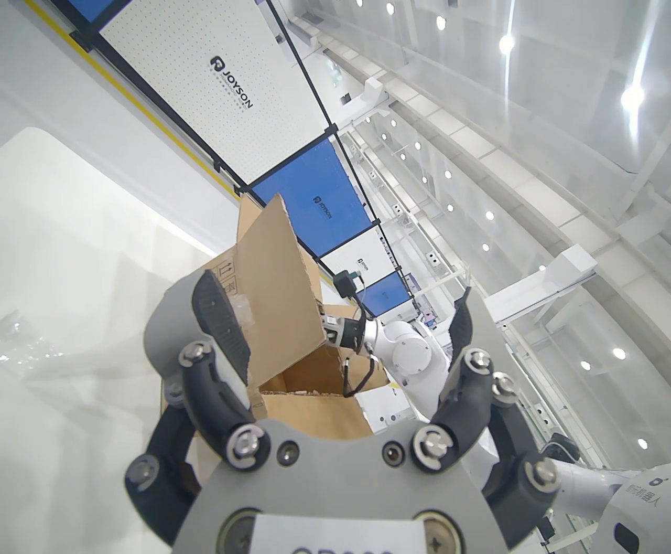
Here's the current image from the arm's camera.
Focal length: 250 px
Question: Is distance camera to point (469, 55) smaller than 3m?
Answer: no

Question: Can you estimate how far point (469, 55) is from point (135, 393)? Tell me briefly.
Answer: About 6.88m.

Question: How far from the camera would you say point (272, 121) is? Tell me briefly.
Answer: 2.16m from the camera.

Question: Does point (135, 393) fall at a range of less than 0.8m from the camera?
Answer: yes

Question: Estimate how far from the lens point (196, 28) is. Tell me briefly.
Answer: Estimated at 1.57m.

Question: depth from camera for point (526, 204)
Tell me briefly.
Answer: Around 4.88m.

Question: Where along the depth axis is point (447, 91), counting from the camera? Tell me briefly.
Answer: The camera is 5.58m from point (447, 91).

